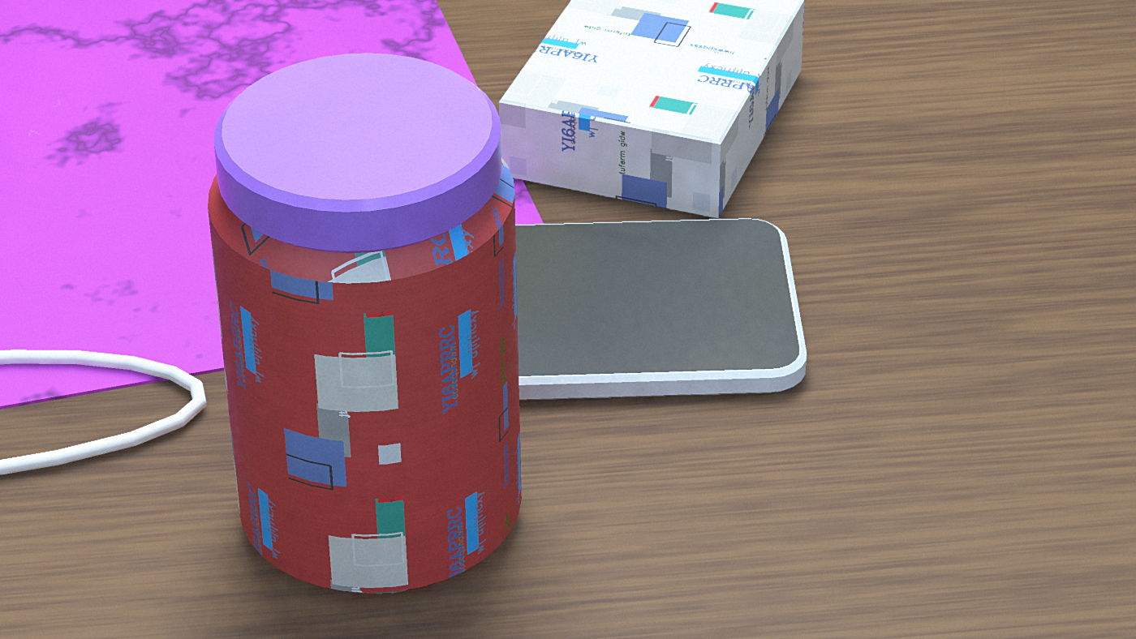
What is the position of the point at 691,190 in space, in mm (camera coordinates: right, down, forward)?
(37, -39, 841)

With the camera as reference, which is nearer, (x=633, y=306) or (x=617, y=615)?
(x=617, y=615)

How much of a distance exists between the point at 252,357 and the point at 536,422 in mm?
118

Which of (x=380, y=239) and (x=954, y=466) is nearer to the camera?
(x=380, y=239)

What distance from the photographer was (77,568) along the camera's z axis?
0.722m

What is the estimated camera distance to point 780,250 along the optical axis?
2.681ft

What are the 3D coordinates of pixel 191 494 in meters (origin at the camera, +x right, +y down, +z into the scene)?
(-0.100, 0.047, 0.746)

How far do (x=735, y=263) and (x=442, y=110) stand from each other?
0.167 metres

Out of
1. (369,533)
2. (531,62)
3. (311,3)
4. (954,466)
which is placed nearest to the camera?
(369,533)

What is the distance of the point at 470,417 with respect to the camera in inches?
26.95

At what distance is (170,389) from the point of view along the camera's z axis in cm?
78.2

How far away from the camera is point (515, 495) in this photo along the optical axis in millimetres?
722

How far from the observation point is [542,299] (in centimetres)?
79.9

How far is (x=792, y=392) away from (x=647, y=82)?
0.413 ft

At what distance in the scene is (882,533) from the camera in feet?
2.399

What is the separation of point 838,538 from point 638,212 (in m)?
0.158

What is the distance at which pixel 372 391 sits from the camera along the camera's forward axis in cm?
66.7

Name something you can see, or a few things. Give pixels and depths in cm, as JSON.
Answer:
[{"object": "jar", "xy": [368, 320], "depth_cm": 65.4}]
